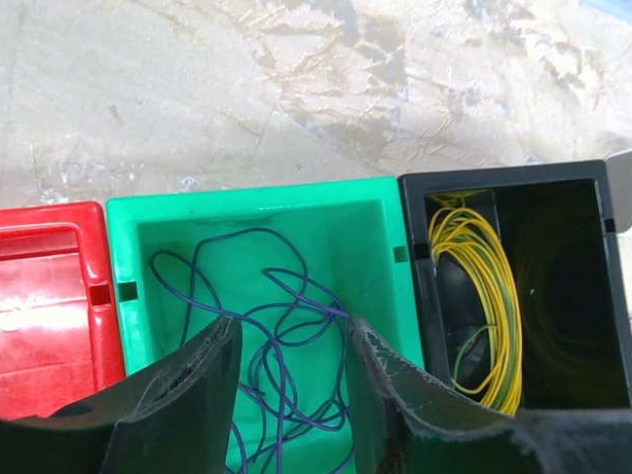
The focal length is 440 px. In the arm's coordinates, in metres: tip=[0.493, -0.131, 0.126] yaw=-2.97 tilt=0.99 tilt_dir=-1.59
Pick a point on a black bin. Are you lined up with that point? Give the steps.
Black bin: pixel (543, 203)
Going straight down, the gripper lands at: (247, 318)
Gap right in the picture ≈ 0.165 m
Gap up in the picture ≈ 0.069 m
Picture right, in the arm's axes = (cos(yaw), sin(yaw)) = (cos(-2.97), sin(-2.97)) = (-0.985, -0.171)
Picture up, in the arm's axes = (-sin(yaw), cos(yaw)) = (0.171, -0.985)
Move = gap right · picture right + gap up · picture up = 0.165 · (-0.985, -0.171) + 0.069 · (0.171, -0.985) = (-0.151, -0.096) m
Goal = tip + move = (0.493, -0.131) + (-0.151, -0.096) = (0.342, -0.227) m
Distance to move = √((-0.151)² + (-0.096)²) = 0.179 m
Lined up (within 0.02 m)? 0.179 ≥ 0.02, so no
